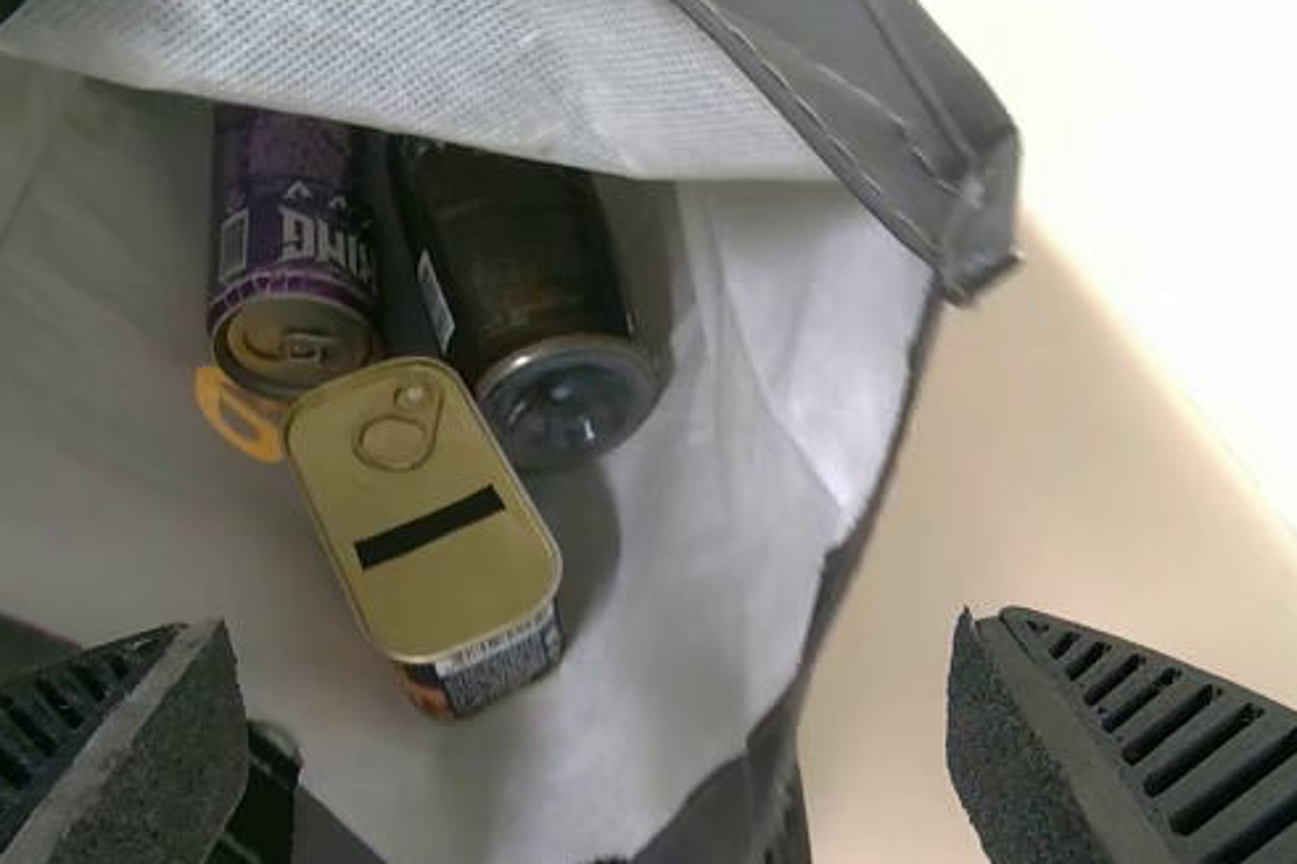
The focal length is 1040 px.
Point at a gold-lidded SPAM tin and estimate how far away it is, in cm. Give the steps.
Pixel: (442, 550)
Edges: (355, 377), (512, 691)
Span in pixels = sqrt((512 - 355)**2 + (691 - 377)**2) = 351 px
Actual span ~ 10.5 cm
Distance = focal length * actual span / span in pixels = 1040 * 10.5 / 351 = 31.1 cm
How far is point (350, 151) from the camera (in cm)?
35.5
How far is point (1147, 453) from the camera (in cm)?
35.8
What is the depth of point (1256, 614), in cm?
32.9
